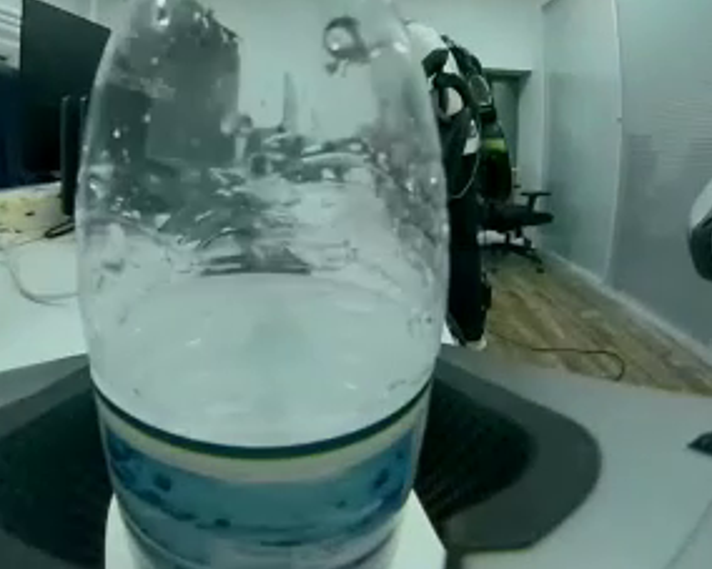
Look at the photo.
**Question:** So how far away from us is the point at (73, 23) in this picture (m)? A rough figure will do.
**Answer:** Approximately 0.5 meters.

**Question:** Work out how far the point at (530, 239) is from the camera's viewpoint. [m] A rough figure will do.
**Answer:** 3.8 meters, roughly.

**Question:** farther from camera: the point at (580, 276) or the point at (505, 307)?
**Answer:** I think the point at (580, 276).

